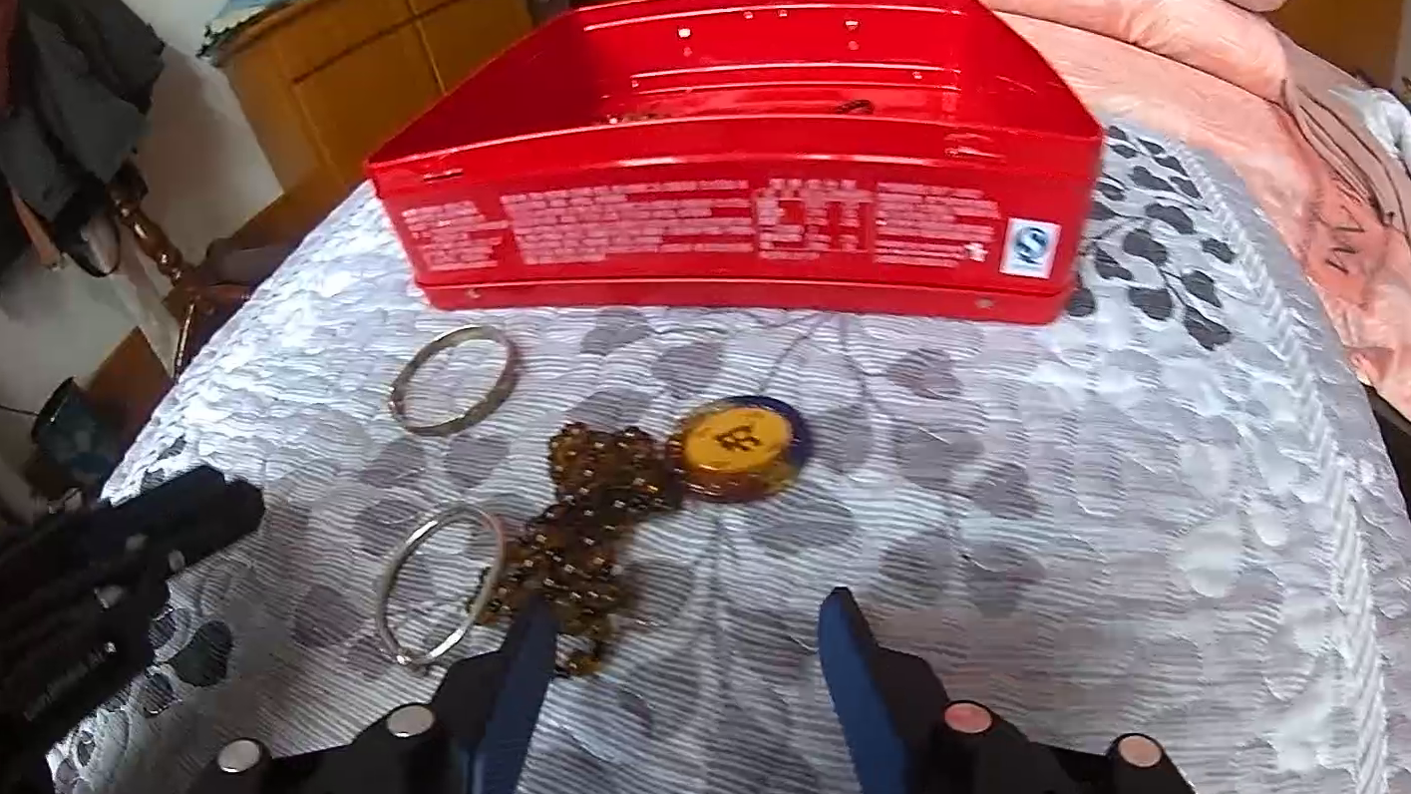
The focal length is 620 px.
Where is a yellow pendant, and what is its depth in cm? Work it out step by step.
Position in the image: (743, 450)
Edges: (671, 454), (810, 445)
Span in the image = sqrt((810 - 671)^2 + (454 - 445)^2) = 139 px
Real span ≈ 3.7 cm
Depth = focal length * real span / span in the image = 620 * 3.7 / 139 = 16.5 cm
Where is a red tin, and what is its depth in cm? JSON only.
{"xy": [738, 203], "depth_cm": 16.8}
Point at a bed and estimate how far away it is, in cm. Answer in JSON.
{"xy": [1037, 563], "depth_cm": 12.9}
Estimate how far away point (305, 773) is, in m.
0.066
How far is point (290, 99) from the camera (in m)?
1.067
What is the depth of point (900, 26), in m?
0.281
